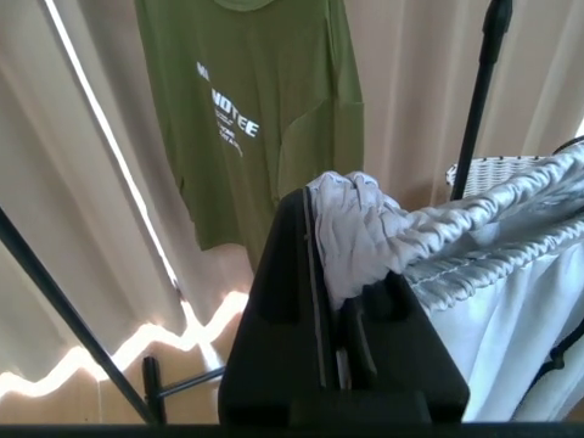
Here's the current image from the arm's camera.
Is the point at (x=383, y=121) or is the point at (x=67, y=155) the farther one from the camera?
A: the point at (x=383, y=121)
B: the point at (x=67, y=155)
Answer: A
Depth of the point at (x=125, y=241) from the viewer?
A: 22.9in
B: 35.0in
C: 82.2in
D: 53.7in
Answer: B
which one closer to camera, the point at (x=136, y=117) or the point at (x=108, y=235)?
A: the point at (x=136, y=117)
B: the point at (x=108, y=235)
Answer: A
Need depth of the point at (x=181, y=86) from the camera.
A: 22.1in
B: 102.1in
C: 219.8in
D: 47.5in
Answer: A
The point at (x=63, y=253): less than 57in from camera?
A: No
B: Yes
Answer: B
